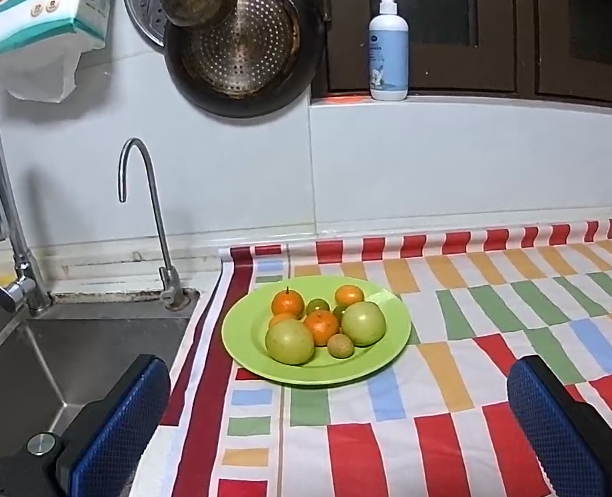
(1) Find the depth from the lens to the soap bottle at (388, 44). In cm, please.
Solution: 55 cm.
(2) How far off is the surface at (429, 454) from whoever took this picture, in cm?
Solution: 31 cm.
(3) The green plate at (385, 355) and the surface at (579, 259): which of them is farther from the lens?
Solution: The surface at (579, 259).
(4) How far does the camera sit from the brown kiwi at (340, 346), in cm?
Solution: 43 cm.
